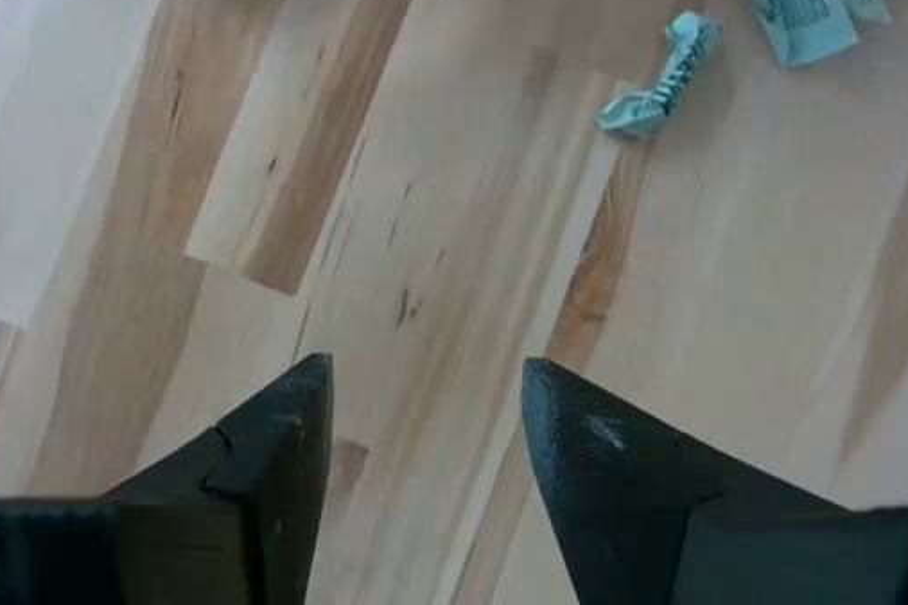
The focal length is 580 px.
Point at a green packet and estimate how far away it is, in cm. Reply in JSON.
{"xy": [639, 110], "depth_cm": 19.3}
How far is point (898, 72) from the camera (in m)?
0.196
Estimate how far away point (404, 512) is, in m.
0.199
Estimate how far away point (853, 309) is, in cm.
19.4
